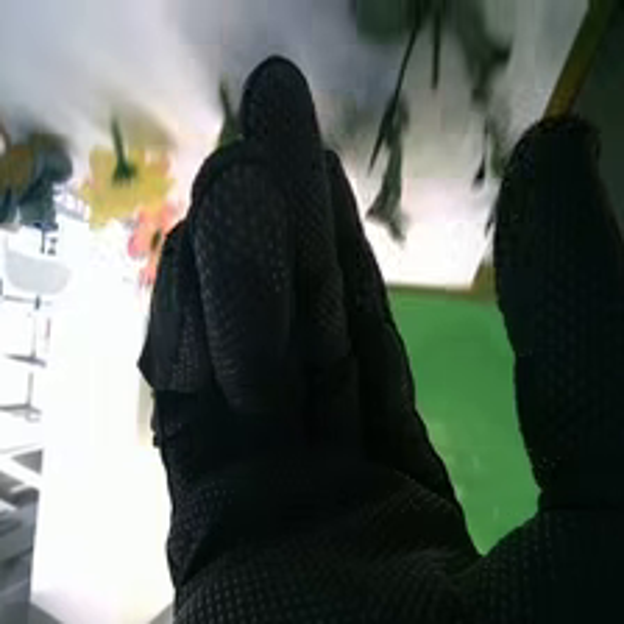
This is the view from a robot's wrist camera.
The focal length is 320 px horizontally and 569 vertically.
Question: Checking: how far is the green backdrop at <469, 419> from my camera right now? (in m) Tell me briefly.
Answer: Close to 1.09 m.

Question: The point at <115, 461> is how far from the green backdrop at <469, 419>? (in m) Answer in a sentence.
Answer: I'd say 2.84 m.

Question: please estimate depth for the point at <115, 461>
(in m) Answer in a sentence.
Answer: It's 2.72 m away.

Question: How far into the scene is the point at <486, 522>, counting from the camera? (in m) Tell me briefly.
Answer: 1.07 m or so.

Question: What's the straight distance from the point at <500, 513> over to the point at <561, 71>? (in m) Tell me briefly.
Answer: Approximately 1.20 m.

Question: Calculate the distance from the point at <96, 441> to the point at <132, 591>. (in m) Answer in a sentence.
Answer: I'd say 0.80 m.

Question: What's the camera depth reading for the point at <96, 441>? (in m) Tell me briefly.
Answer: Looks like 2.76 m.

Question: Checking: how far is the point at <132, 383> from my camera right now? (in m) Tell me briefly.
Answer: Maybe 2.70 m.

